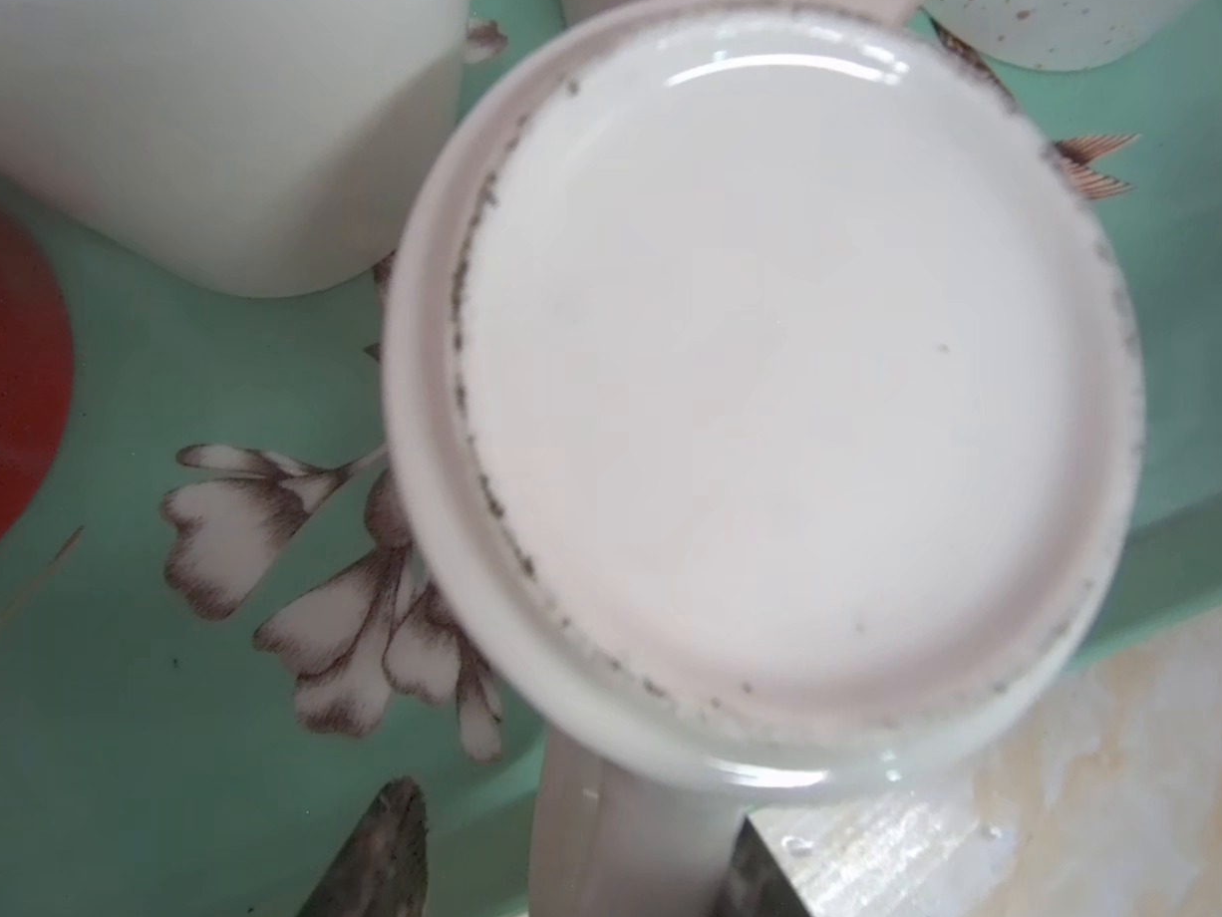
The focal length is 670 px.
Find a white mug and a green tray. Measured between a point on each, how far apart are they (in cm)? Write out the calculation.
White mug: at (643, 240), depth ≈ 6.5 cm
Green tray: at (131, 838), depth ≈ 12.6 cm
Offset in the image plane ≈ 12.3 cm
Depth offset = 12.6 − 6.5 = 6.1 cm
Straight-line distance = √(offset in the image plane² + depth offset²) = √(12.3² + 6.1²) = 13.7 cm
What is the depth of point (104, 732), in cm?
12.8
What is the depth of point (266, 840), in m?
0.128
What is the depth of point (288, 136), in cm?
9.4
